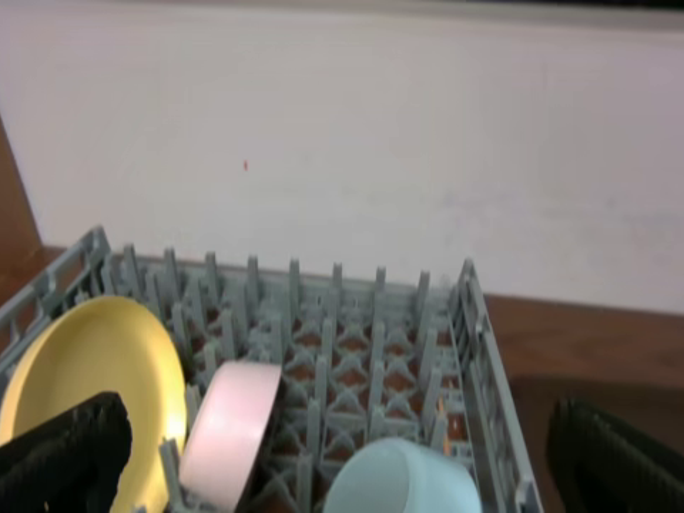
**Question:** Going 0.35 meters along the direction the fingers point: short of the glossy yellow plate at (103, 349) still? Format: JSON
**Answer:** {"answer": false}

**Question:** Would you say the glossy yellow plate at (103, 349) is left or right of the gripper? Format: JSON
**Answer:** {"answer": "left"}

